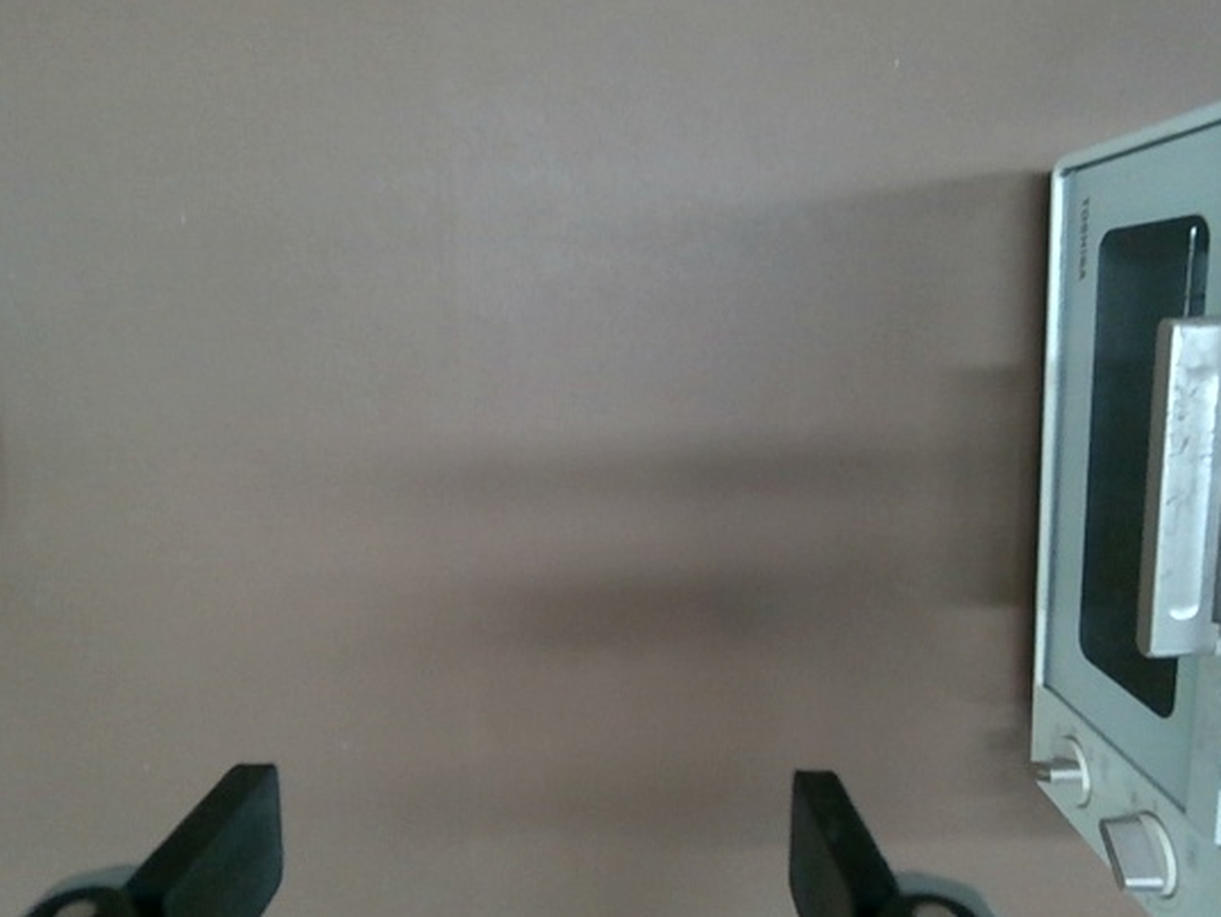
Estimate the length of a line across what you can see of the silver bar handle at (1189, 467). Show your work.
Physical size ≈ 13.4 cm
Endpoints: (1172, 656), (1204, 317)
Size in pixels = √((1204 - 1172)² + (656 - 317)²) = 341 px
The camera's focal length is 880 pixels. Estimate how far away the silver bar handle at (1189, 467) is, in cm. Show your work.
Depth = focal length · physical size / size in pixels = 880 · 13.4 / 341 = 34.6 cm
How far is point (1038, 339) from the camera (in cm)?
51.4
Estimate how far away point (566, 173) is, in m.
0.502
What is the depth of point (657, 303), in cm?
51.4
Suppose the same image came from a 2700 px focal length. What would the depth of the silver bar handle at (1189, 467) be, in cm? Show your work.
Depth = focal length · physical size / size in pixels = 2700 · 13.4 / 341 = 106.1 cm
